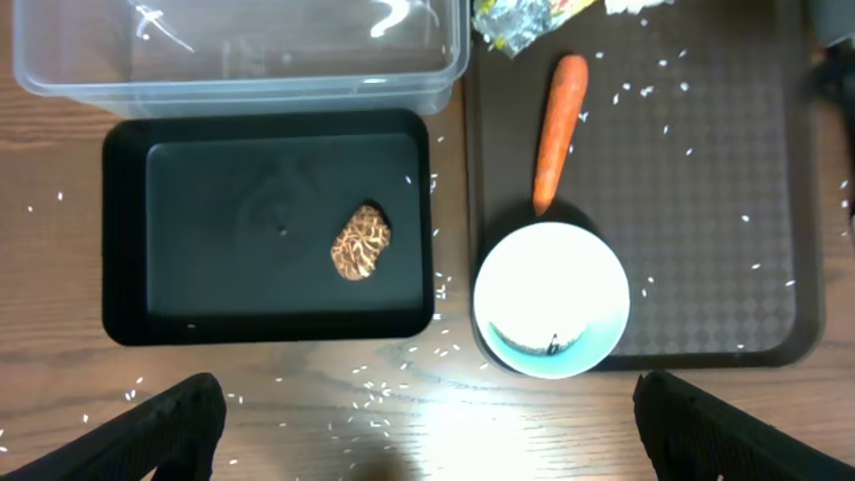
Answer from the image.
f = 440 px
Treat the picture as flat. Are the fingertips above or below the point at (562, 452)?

above

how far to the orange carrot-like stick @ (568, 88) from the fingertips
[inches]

13.1 in

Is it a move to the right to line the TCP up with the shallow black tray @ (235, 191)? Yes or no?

no

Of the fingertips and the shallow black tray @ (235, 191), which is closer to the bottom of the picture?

the fingertips

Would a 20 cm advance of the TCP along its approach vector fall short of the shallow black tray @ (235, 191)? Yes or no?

yes

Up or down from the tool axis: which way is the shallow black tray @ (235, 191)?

down

